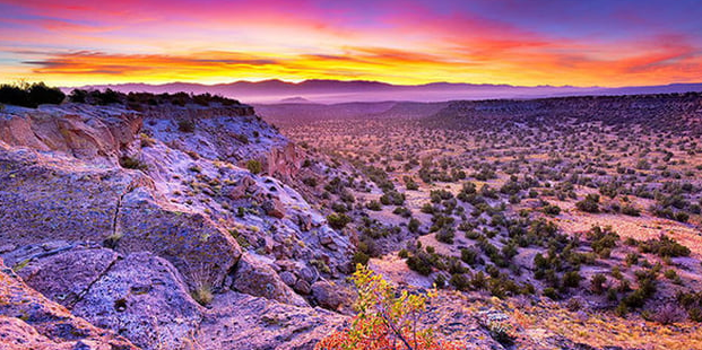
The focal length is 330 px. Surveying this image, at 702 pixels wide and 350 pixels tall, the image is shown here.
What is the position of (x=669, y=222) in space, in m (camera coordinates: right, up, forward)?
(15.10, -2.27, 14.73)

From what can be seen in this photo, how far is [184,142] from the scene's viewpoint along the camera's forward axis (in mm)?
15077

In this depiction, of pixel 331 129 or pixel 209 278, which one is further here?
pixel 331 129

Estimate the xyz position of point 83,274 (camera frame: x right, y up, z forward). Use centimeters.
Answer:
(-335, -125, 431)

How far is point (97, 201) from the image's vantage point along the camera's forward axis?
592 cm

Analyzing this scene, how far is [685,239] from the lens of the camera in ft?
41.4

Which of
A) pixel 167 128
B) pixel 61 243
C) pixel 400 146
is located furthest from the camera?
pixel 400 146

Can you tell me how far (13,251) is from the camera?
4.63 meters

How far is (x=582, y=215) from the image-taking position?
16.5 metres

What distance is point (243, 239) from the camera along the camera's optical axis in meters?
7.89

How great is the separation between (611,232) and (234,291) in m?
15.3

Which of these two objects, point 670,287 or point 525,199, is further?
point 525,199

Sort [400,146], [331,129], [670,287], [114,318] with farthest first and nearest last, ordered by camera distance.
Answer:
[331,129]
[400,146]
[670,287]
[114,318]

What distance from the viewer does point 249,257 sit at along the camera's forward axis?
6334 mm

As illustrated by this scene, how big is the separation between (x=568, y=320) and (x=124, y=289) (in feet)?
31.6

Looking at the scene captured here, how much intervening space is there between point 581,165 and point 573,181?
6.28 meters

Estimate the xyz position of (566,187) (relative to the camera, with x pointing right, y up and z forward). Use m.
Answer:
(14.33, -0.86, 20.92)

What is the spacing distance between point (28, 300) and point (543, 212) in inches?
759

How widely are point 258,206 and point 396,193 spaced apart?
1119cm

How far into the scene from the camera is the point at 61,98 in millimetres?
11044

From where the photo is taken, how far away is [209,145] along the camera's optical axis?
16.1m

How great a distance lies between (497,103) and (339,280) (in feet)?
223

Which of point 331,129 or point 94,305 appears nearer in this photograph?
point 94,305
